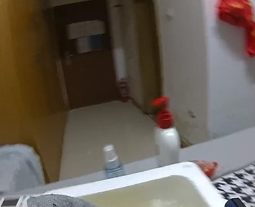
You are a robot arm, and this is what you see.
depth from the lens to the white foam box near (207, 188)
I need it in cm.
16.3 centimetres.
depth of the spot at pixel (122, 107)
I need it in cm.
351.3 centimetres.
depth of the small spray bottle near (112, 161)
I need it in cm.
34.5 centimetres.
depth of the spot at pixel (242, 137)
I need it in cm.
54.8 centimetres.
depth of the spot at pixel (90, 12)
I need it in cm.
346.5 centimetres.
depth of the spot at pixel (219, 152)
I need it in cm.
49.4 centimetres.
